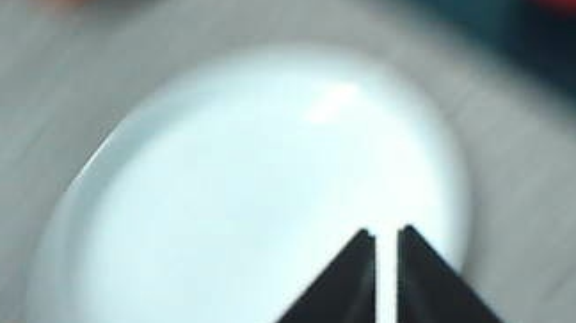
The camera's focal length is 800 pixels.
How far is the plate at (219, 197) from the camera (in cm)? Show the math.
Physical size ≈ 21.0 cm
Edges: (29, 292), (466, 184)
Size in pixels = √((466 − 29)² + (292 − 184)²) = 450 px
Depth = focal length × physical size / size in pixels = 800 × 21.0 / 450 = 37.3 cm
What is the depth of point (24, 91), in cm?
44.3
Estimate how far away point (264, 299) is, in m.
0.360
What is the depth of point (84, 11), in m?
0.477
